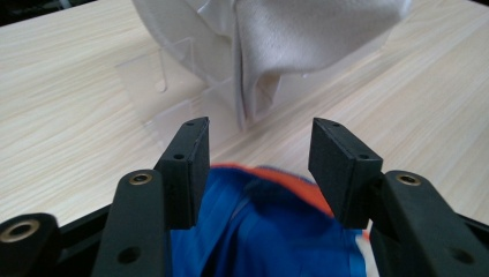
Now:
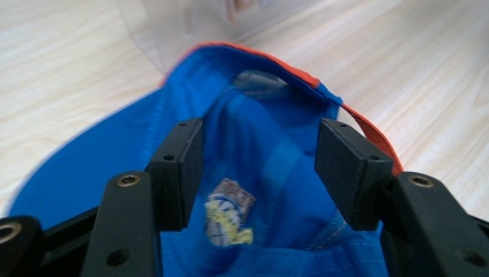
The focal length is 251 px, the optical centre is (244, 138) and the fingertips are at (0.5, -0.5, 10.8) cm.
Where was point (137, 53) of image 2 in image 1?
[148, 142]
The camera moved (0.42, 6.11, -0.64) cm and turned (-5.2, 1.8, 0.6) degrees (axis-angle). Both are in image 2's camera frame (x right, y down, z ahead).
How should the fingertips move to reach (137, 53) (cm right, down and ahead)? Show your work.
Same point in image 1: (148, 142)
Lens distortion: small
Without the rotation = (148, 142) rotated by (5.2, -1.8, -0.6) degrees = (139, 120)
Parallax in y = 120 - 53 = 67 px
Pixels from centre = 120 - 138 = -18 px
Depth = (focal length * move down - pixels from centre * move ahead) / parallax = (251 * 6.11 - (-18) * (-0.64)) / 67 = (1533.61 - 11.52) / 67 = 1522.09 / 67 = 22.7 cm
Right of the camera = (x - centre x) * depth / focal length = (137 - 244) * 22.7 / 251 = -9.7 cm
Down from the camera = (y - centre y) * depth / focal length = (53 - 138) * 22.7 / 251 = -7.7 cm
From the fingertips = (right, down, depth) - fingertips = (-9.7, -7.7, 22.7) - (0.5, -0.5, 10.8) = (-10.2, -7.2, 11.9) cm
If I closed now, would that point be between the fingertips? no
